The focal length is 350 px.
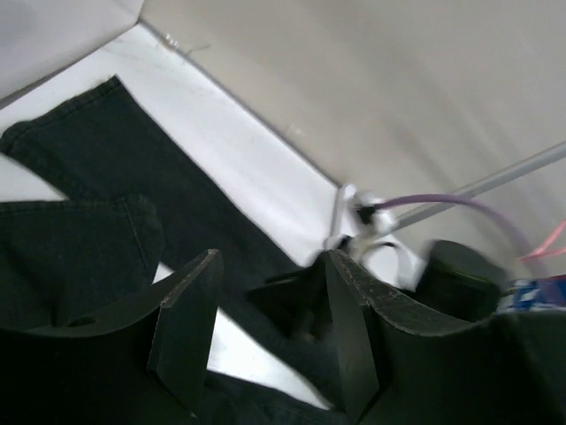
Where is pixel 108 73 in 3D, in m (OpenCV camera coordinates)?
(-0.281, -0.229, 0.544)

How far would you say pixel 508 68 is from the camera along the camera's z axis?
58.7 cm

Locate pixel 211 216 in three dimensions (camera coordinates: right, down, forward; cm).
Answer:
(-11.6, -0.2, 54.5)

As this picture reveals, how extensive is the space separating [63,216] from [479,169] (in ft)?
2.520

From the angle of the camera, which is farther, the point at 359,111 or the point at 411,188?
the point at 411,188

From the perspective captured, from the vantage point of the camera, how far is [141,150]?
51.5cm

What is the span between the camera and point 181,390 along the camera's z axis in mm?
93

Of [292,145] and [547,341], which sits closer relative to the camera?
[547,341]

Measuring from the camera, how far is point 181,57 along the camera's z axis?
0.667m

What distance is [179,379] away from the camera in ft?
0.296

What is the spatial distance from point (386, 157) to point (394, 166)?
32mm

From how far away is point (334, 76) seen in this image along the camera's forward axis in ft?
2.129

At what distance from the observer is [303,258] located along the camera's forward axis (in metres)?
0.643

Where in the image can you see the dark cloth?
(80, 248)

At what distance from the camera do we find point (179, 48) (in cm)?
65.9

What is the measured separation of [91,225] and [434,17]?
59.6cm

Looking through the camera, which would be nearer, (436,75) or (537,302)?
(436,75)

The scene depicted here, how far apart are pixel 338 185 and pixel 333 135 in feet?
0.428
